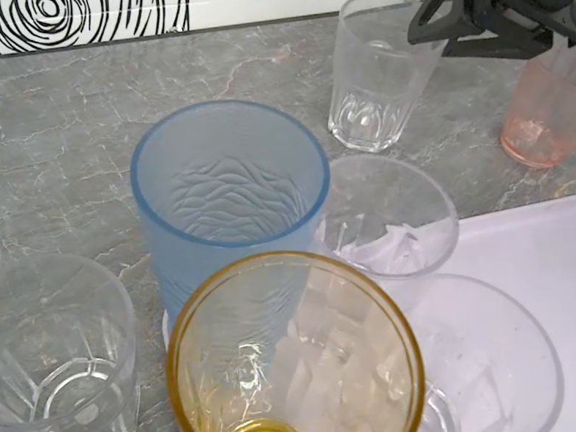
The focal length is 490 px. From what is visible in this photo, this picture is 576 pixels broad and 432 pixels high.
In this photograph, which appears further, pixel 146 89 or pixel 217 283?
pixel 146 89

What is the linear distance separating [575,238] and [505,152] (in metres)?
0.098

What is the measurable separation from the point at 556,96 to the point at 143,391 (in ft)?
1.191

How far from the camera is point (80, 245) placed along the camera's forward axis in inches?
13.75

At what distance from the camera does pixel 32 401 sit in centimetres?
27.2

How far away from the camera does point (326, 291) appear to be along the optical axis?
18.3cm

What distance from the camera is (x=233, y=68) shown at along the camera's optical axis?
0.507 metres

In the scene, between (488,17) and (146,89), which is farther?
(146,89)

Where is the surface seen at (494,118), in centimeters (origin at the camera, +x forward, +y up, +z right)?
(49.5, 8.1, 19.1)

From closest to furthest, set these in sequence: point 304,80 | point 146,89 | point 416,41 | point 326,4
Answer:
point 416,41 → point 146,89 → point 304,80 → point 326,4

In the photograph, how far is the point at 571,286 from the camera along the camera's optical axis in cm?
37.1

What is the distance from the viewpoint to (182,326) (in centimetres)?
15.7

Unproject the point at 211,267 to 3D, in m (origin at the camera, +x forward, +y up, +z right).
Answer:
(0.188, -0.019, -0.030)

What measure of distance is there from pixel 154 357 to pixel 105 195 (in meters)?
0.143

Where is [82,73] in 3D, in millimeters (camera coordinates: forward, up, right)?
(479, 125, -199)

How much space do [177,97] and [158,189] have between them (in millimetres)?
273

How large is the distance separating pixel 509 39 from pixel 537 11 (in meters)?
0.025

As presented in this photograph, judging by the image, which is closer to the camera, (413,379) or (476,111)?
(413,379)

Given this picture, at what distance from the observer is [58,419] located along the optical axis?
0.874 ft

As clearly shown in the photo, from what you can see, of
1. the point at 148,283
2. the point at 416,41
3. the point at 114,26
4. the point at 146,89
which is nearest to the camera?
the point at 148,283

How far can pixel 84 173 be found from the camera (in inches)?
15.61

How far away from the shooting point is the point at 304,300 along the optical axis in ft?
0.614

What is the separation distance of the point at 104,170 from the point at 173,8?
0.789 feet
